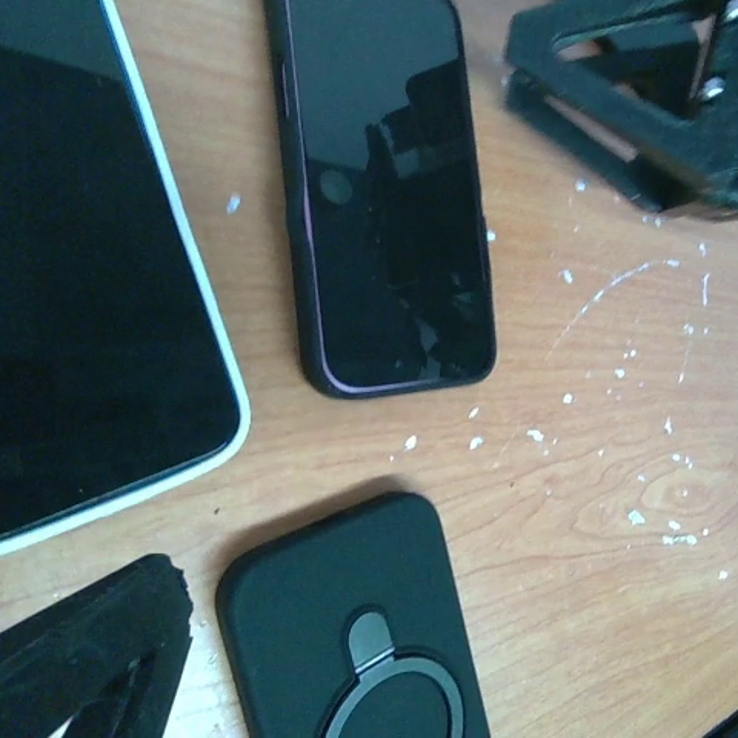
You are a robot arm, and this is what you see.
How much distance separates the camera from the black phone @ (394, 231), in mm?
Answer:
202 millimeters
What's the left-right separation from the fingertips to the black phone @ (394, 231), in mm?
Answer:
Left 25 millimeters
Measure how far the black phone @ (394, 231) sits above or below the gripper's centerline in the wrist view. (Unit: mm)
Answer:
Up 29 millimeters
